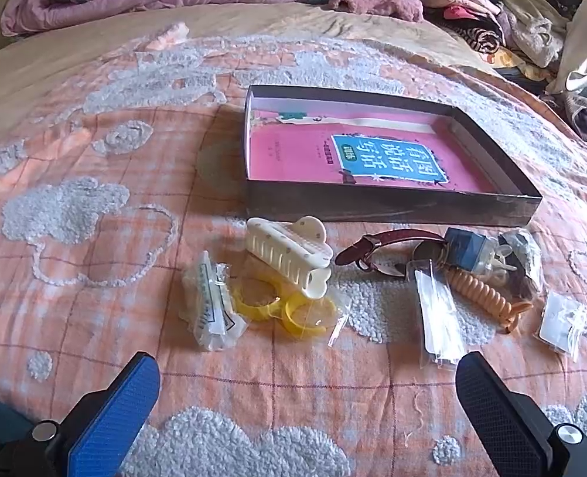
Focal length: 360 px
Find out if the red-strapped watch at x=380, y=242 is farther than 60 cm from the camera no
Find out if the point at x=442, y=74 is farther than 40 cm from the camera yes
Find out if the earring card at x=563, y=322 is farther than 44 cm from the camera no
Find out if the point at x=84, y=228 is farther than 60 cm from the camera no
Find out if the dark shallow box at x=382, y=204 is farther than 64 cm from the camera no
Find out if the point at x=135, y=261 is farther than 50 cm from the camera no
